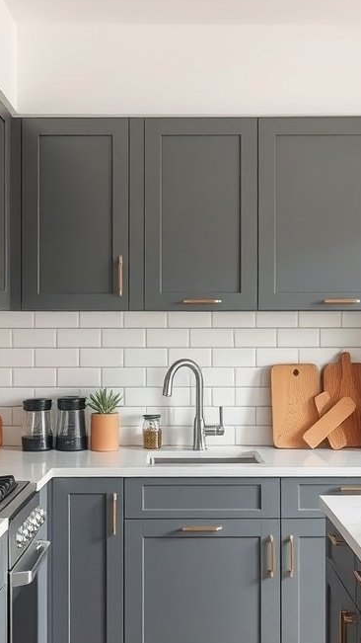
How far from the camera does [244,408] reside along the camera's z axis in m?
4.36

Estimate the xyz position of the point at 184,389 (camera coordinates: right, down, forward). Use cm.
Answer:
(2, 33, 435)

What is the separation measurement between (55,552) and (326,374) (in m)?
1.53

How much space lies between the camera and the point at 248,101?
4125mm

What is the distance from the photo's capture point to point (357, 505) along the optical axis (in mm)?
2721

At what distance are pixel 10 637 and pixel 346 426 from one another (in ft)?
6.66

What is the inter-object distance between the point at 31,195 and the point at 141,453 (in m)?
1.26

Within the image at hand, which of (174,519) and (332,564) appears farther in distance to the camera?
(174,519)

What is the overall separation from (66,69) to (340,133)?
4.20ft

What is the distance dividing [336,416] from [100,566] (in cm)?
130

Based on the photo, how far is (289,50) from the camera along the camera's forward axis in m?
4.14

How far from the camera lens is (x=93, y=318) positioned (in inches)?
172

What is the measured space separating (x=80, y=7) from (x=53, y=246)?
1.03m

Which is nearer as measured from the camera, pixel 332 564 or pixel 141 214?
pixel 332 564

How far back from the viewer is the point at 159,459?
412 centimetres

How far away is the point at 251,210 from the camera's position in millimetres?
3985

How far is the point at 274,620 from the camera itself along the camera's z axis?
3716 millimetres

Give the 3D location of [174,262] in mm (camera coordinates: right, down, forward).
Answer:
(-28, -261, 3992)

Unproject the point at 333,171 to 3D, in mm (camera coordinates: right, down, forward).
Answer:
(681, -665, 3996)

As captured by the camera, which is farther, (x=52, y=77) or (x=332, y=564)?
(x=52, y=77)

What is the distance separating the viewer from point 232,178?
3998mm
